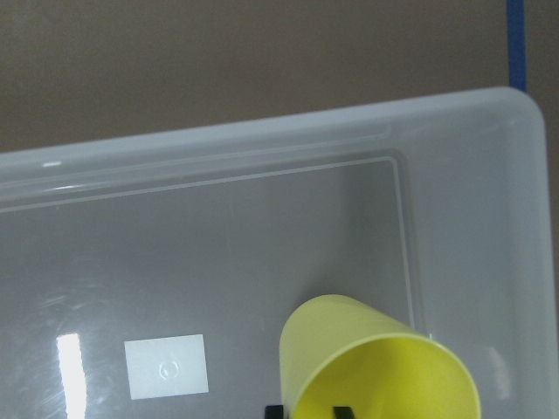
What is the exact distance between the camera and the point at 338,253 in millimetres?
232

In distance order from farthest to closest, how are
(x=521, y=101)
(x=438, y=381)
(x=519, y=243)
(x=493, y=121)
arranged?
(x=519, y=243), (x=438, y=381), (x=493, y=121), (x=521, y=101)

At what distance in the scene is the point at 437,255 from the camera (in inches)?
9.26

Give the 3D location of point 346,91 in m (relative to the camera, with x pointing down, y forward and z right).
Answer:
(-0.067, 0.227, 0.037)

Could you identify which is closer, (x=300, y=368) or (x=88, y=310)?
(x=300, y=368)

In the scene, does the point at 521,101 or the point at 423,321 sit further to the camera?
the point at 423,321

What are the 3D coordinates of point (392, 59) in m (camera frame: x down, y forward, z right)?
(-0.085, 0.226, 0.063)

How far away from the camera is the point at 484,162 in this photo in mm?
201

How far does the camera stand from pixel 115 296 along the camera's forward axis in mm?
229

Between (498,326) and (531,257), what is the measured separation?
49mm

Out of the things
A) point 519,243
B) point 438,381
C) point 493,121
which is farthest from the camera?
point 519,243

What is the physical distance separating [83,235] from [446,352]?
19.3 cm

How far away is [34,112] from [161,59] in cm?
7.4

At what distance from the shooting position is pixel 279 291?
0.233m

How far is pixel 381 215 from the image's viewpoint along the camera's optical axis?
23.2 centimetres

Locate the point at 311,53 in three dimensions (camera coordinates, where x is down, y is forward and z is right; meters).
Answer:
(-0.087, 0.224, 0.017)

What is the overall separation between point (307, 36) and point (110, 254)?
0.163 m

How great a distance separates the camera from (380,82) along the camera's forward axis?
0.227m

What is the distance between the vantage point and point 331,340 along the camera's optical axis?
174 mm

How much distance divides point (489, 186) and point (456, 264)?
5.2 cm

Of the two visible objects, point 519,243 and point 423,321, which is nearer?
point 519,243

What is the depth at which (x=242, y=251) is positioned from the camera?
0.753 ft

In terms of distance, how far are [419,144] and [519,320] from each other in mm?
108
